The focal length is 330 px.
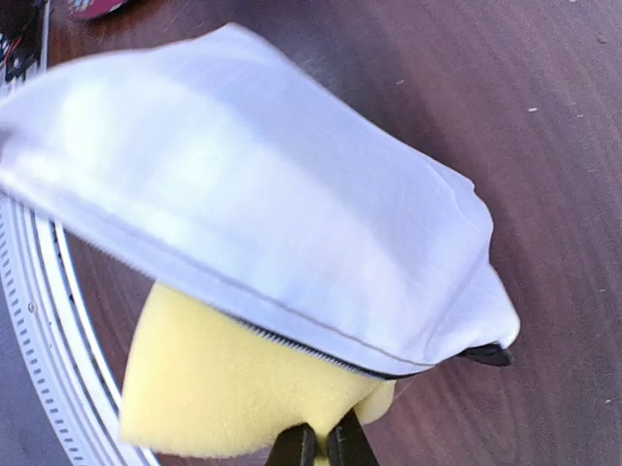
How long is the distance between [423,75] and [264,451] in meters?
0.312

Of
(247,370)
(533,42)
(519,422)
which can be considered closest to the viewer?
(247,370)

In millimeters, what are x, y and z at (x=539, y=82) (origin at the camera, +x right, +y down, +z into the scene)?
(188, -125, 213)

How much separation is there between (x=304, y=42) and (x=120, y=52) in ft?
0.621

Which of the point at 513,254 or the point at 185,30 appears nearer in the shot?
the point at 513,254

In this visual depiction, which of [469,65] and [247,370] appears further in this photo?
[469,65]

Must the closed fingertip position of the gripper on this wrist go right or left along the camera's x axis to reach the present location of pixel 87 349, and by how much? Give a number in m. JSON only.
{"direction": "left", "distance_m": 0.205}

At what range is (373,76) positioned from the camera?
0.227 meters

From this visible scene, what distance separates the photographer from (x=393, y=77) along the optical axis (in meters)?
0.225

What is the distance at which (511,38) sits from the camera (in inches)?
8.59

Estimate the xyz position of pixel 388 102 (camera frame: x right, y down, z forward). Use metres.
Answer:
(0.053, -0.093, 0.224)

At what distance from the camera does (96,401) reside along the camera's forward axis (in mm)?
227

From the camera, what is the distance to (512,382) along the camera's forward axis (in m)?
0.197

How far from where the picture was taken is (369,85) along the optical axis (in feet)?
0.742

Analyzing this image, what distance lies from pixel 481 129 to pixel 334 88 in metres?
0.113

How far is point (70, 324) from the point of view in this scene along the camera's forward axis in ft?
0.774

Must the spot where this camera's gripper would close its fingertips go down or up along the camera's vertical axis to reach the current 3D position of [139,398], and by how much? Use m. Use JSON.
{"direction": "up", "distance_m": 0.018}

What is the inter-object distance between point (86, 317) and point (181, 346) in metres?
0.250

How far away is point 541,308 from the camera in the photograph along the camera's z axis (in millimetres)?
199

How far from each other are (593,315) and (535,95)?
184 mm

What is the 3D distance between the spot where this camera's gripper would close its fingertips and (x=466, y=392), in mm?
164

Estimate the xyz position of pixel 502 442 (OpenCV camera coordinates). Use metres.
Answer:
(0.147, 0.166, 0.193)

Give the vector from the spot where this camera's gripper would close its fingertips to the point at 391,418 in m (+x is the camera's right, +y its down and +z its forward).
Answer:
(0.052, 0.079, 0.112)

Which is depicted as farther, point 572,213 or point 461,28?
point 461,28

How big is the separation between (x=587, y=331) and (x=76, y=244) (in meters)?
0.440

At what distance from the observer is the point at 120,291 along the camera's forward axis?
0.233 metres

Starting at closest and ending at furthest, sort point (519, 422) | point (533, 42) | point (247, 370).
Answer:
point (247, 370)
point (519, 422)
point (533, 42)
